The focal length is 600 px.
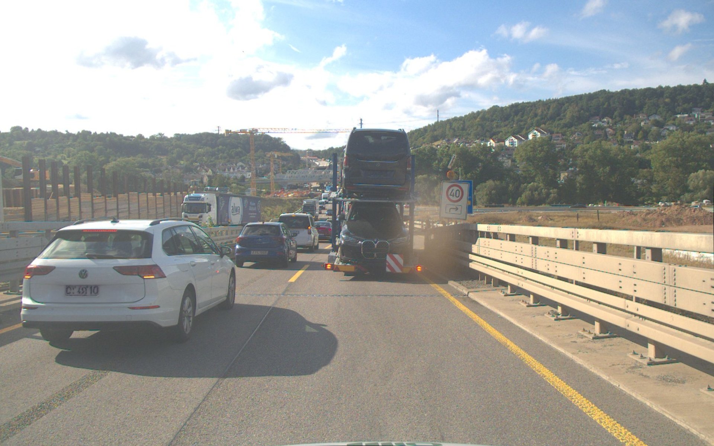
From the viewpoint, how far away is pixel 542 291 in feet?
30.7

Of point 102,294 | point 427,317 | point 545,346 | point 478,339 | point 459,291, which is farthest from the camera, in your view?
point 459,291

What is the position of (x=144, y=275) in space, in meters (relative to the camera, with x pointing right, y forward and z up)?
(-2.31, 6.35, -0.56)

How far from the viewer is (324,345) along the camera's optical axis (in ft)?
24.0

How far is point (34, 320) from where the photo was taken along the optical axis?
20.5 ft

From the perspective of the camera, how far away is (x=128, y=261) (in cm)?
641

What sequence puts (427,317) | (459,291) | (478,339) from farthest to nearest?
(459,291) > (427,317) > (478,339)

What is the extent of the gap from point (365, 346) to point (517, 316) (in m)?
3.05

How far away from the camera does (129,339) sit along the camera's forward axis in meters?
6.57

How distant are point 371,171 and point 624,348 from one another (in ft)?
31.2

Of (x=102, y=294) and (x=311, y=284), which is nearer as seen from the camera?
(x=102, y=294)

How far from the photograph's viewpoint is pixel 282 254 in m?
18.9

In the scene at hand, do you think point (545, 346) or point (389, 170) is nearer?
point (545, 346)

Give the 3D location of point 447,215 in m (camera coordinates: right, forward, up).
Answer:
(3.83, 27.25, 0.17)

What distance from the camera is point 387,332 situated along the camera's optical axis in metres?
8.14

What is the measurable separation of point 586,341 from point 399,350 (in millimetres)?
2282

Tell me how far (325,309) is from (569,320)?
154 inches

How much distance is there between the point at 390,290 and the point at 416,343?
5.53 m

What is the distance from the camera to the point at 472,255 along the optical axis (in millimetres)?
14317

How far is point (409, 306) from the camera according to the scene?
34.5 ft

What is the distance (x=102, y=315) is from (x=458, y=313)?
18.2 ft

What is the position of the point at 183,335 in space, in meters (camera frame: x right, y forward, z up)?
(-2.11, 7.05, -1.30)

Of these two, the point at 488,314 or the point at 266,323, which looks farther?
the point at 488,314
